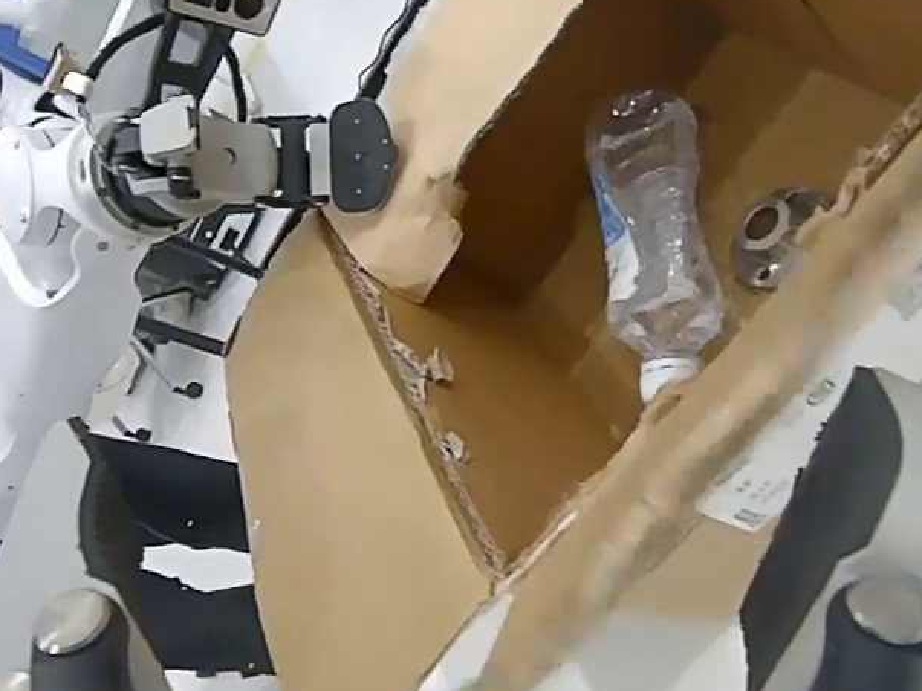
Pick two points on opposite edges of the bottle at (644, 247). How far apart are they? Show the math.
True size ≈ 5.2 cm
Edges: (606, 253), (703, 238)
Apparent size = √((703 − 606)² + (253 − 238)²) = 98 px
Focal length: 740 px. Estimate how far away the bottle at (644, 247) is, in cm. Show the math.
Depth = focal length × true size ÷ apparent size = 740 × 5.2 ÷ 98 = 39.3 cm
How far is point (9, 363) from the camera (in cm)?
52.7
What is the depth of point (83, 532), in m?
0.090
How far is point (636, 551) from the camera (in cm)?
20.8
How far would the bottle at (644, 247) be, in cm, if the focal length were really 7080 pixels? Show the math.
Depth = focal length × true size ÷ apparent size = 7080 × 5.2 ÷ 98 = 375.7 cm
